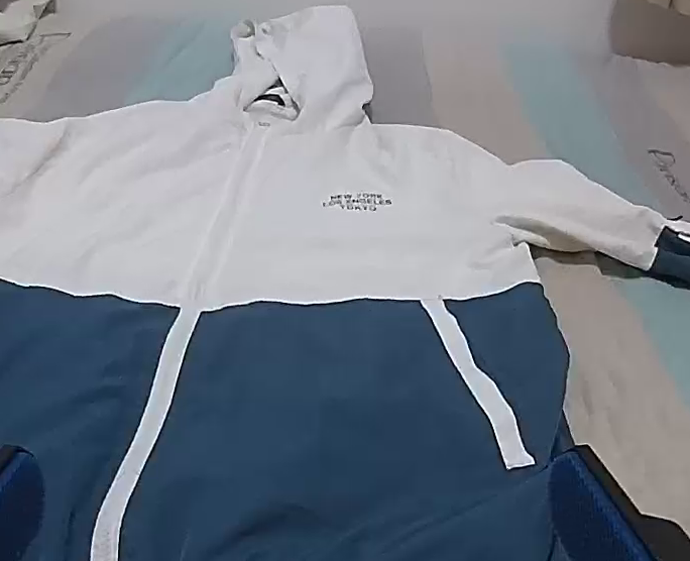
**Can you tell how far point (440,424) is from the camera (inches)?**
14.3 in

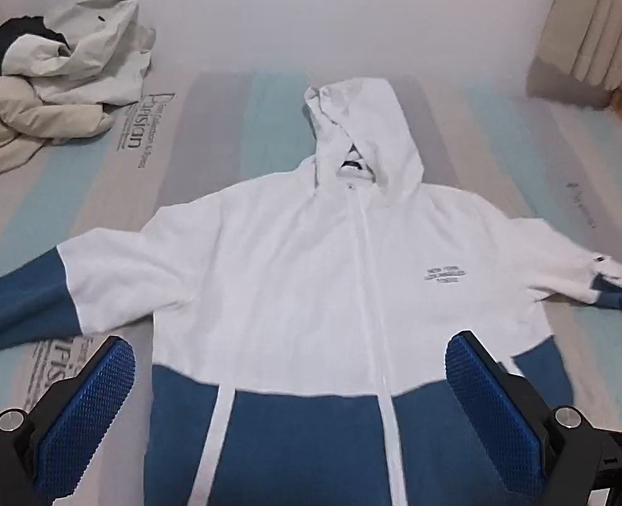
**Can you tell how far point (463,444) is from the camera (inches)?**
14.8 in

